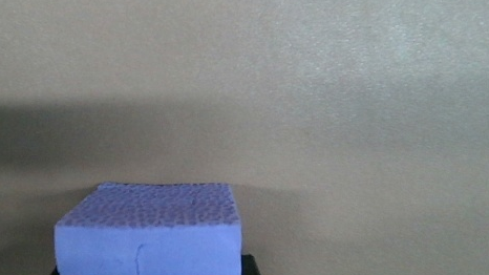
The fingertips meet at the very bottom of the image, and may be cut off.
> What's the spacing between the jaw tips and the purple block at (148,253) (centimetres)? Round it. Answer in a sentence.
The straight-line distance between the gripper tips and the purple block at (148,253) is 4 cm.
